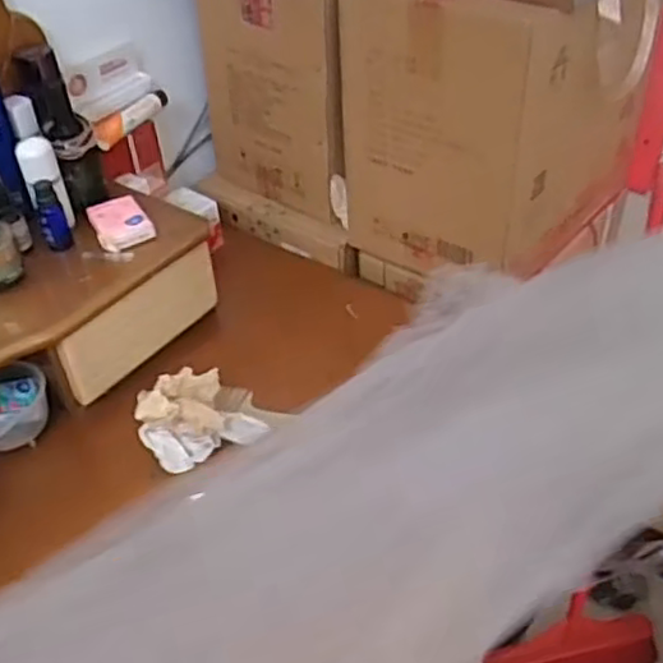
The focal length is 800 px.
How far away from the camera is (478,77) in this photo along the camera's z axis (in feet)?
2.633

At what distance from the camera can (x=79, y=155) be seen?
88.0cm

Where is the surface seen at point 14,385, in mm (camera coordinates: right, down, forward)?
(-335, 57, 834)

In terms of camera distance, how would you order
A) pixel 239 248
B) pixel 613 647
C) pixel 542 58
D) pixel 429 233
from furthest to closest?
pixel 613 647
pixel 239 248
pixel 429 233
pixel 542 58

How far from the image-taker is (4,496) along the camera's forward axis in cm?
82.9

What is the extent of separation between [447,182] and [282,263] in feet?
1.034

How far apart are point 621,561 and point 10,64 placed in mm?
1314

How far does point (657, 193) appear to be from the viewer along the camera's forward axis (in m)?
1.115

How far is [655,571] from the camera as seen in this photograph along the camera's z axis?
150.5cm

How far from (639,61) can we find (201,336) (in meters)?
0.589

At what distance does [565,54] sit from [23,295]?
61.3 cm

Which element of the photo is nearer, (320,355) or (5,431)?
(5,431)

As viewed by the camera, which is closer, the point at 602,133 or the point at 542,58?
the point at 542,58

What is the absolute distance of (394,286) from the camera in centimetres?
105.4

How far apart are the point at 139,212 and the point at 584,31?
48.7cm

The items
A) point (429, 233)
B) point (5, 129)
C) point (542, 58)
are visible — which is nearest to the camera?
point (542, 58)

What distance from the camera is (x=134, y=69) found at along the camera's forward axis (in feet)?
3.359

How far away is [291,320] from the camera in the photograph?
1068 millimetres

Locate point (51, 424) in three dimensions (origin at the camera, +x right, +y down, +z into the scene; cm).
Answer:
(-30.5, 10.1, 85.8)

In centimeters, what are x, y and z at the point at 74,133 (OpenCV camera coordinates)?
(-28.0, -21.5, 87.6)

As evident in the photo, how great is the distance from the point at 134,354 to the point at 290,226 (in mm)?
312

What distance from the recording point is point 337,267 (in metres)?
1.083

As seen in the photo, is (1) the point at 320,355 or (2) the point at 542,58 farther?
(1) the point at 320,355
